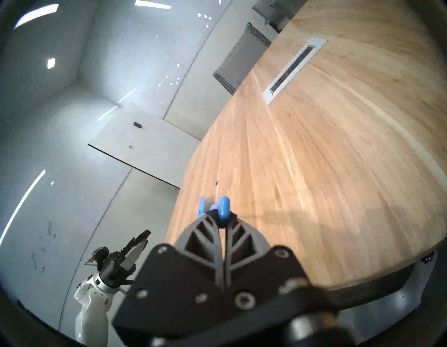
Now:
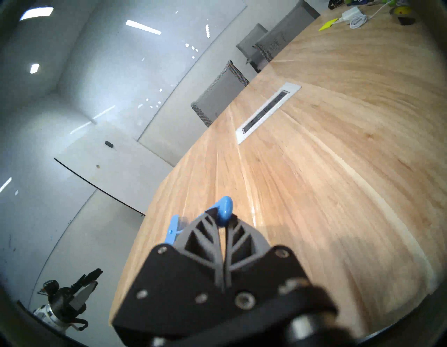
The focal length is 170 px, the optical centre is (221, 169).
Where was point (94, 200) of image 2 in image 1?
[131, 178]
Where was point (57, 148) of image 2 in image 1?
[89, 134]
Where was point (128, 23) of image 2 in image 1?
[137, 3]
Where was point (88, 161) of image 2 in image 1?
[121, 143]
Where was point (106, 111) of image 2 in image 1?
[130, 94]
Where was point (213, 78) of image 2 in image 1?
[231, 44]
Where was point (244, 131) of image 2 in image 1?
[273, 91]
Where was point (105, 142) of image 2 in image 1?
[134, 123]
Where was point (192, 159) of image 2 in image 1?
[220, 127]
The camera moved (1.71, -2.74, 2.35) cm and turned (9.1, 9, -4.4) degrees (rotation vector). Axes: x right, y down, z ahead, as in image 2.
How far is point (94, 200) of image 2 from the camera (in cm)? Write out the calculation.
Match in image 1: (131, 178)
Lens distortion: too large to triangulate
Estimated depth ≈ 197.8 cm
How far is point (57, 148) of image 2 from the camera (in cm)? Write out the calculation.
Match in image 1: (89, 134)
Lens distortion: too large to triangulate
Estimated depth ≈ 196.5 cm
